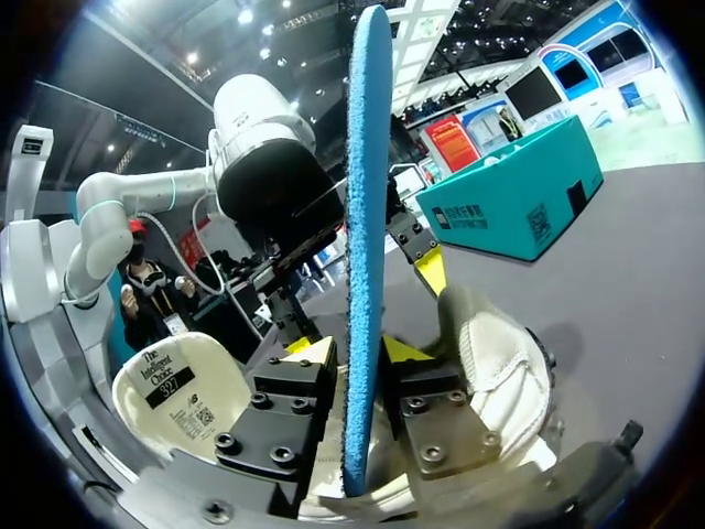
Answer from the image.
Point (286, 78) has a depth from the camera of 4276 millimeters.
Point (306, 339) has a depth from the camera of 150 millimeters.
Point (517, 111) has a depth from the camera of 4813 millimeters.
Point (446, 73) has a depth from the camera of 5548 millimeters.
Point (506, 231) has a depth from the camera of 284 millimeters.
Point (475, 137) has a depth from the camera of 5666 millimeters.
